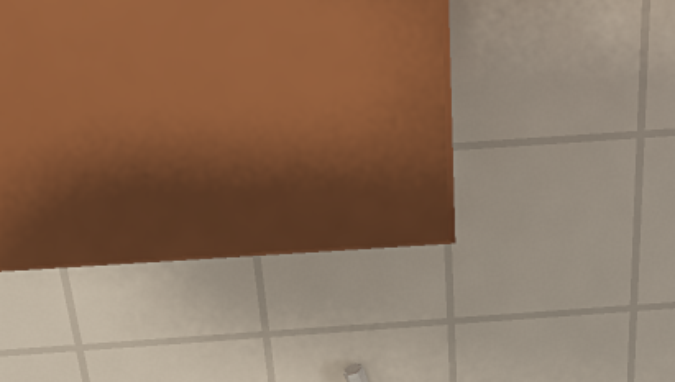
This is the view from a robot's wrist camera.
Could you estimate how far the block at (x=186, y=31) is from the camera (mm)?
116 millimetres or so.
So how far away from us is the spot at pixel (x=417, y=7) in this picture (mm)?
Depth: 114 millimetres.
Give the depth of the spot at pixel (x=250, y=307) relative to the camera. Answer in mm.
The depth is 223 millimetres.
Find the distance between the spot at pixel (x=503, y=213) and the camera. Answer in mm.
It's 214 millimetres away.
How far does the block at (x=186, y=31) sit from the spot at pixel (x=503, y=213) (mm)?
About 114 millimetres apart.
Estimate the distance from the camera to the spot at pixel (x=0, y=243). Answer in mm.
About 126 millimetres.
